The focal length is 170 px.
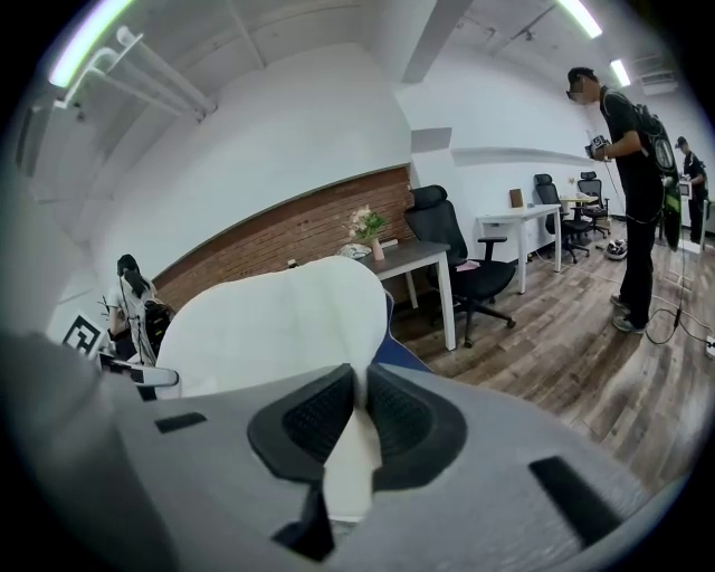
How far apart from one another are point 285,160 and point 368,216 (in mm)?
1018

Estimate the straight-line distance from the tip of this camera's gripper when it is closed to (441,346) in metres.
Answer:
1.308

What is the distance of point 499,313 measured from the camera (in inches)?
41.83

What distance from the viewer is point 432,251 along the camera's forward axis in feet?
2.835

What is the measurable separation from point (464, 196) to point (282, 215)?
174.5 cm

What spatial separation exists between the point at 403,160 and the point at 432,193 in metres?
0.415

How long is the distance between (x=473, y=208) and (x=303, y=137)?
1.835 metres

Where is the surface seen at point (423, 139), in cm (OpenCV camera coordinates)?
(54.2, -120.3, 111.9)

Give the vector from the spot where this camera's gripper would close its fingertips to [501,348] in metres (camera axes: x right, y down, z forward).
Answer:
(0.983, 0.407, 0.810)

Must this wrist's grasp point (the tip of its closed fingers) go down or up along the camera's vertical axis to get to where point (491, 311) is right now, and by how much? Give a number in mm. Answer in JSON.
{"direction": "down", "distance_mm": 180}

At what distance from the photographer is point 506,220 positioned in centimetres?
122.2

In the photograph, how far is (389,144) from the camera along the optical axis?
4.027 ft

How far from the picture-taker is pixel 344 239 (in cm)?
158.8

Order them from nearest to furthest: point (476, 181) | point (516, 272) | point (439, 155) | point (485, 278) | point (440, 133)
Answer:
point (485, 278) → point (440, 133) → point (439, 155) → point (476, 181) → point (516, 272)

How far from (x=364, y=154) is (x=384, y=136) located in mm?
257

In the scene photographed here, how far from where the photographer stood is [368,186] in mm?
1464

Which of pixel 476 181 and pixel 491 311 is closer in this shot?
pixel 491 311

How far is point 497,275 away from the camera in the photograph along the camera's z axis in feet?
3.108

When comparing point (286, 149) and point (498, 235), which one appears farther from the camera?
point (498, 235)

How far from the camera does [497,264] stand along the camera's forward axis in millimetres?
1071

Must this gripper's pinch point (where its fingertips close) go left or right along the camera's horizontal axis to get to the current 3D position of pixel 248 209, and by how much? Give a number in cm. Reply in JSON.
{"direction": "left", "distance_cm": 99.5}

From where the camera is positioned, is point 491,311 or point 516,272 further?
point 516,272

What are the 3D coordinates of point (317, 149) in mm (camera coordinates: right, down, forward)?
(-357, -1133, 1201)

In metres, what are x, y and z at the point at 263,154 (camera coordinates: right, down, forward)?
(-0.856, -1.126, 1.164)

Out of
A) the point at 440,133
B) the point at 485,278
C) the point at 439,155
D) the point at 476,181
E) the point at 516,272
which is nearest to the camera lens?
the point at 485,278

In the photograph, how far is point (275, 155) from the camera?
1.181 meters

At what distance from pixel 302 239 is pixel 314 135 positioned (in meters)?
0.956
